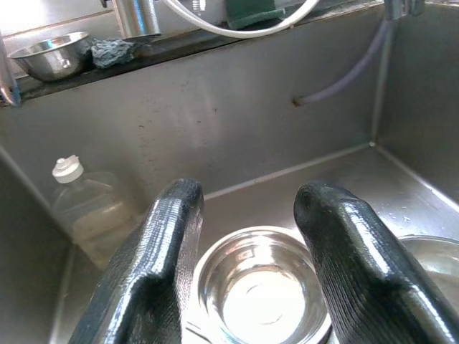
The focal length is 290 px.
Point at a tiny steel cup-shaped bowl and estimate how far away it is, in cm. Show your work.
Position in the image: (50, 58)
Edges: (21, 69), (90, 49)
Span in the image = √((90 − 21)² + (69 − 49)²) = 72 px
True span ≈ 7.2 cm
Depth = focal length × true span / span in the image = 290 × 7.2 / 72 = 29.0 cm
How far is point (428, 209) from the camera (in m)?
0.367
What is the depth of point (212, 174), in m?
0.420
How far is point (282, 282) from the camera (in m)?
0.319
